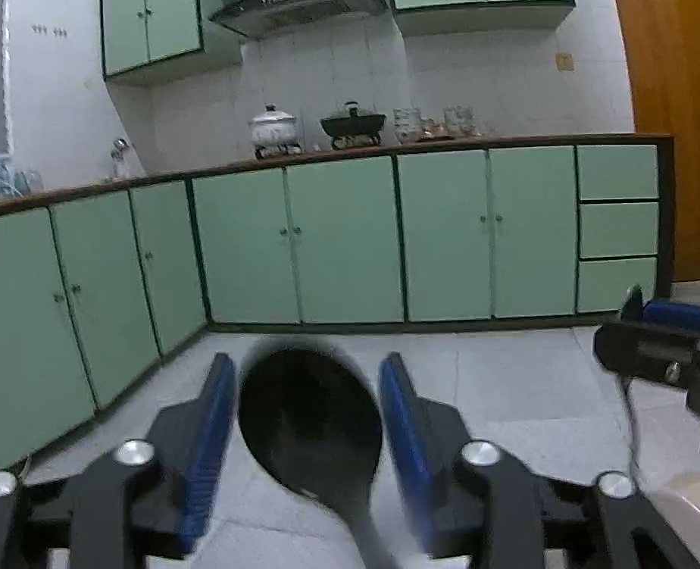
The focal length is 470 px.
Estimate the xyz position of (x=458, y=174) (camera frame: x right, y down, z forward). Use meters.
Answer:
(0.428, -0.421, 1.746)

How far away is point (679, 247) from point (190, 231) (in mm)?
2558

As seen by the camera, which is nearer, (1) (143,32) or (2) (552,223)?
(2) (552,223)

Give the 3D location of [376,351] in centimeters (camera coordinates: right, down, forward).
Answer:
(10.8, 26.5, 183.6)

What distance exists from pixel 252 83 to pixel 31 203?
5.200 ft

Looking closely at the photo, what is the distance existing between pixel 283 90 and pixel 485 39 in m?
1.113

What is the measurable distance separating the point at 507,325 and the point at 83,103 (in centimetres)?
227.7

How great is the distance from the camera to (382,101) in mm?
2250

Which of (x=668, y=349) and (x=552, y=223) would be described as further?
(x=552, y=223)

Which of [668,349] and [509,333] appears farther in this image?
[509,333]

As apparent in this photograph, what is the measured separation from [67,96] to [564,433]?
2.463 m

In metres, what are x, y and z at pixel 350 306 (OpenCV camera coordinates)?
(0.002, 0.095, 2.017)

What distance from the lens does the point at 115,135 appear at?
2.203 m

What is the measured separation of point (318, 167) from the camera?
6.114 ft

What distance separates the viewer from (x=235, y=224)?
79.72 inches

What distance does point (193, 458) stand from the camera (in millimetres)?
80

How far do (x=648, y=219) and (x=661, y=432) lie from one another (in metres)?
0.937

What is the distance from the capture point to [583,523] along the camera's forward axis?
6.7 centimetres

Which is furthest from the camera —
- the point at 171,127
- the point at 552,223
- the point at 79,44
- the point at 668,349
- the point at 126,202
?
the point at 171,127

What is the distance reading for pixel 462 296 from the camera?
1887mm

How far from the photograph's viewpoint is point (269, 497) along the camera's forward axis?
1047 millimetres

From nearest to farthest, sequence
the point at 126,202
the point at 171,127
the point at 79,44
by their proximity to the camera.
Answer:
the point at 126,202 < the point at 79,44 < the point at 171,127

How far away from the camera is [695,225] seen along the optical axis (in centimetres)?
203.5
